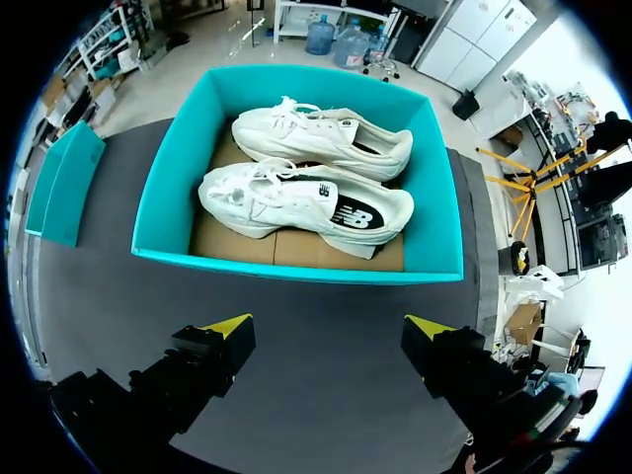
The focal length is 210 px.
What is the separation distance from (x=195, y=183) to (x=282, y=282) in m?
0.216

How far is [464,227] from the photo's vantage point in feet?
1.277

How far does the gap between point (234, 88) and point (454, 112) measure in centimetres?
240.9

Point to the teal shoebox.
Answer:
[297,268]

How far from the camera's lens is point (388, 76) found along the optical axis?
1.565m

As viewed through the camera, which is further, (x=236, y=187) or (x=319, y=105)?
(x=319, y=105)

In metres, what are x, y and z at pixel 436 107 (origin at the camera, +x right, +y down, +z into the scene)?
(1.117, -1.418, 1.605)

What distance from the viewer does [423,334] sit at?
0.285 feet

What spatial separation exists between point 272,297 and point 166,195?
0.688ft

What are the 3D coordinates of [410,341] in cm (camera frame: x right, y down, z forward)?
(4.5, 5.4, 10.0)

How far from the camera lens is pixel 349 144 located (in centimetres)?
25.0

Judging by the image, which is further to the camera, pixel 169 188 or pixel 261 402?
pixel 261 402

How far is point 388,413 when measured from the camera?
285 mm

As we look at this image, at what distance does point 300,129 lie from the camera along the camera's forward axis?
0.248 m

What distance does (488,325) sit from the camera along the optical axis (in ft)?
1.182

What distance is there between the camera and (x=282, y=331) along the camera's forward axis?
28.7 centimetres

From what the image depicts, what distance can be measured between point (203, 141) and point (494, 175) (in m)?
2.383

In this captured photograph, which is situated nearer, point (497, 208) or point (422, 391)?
point (422, 391)
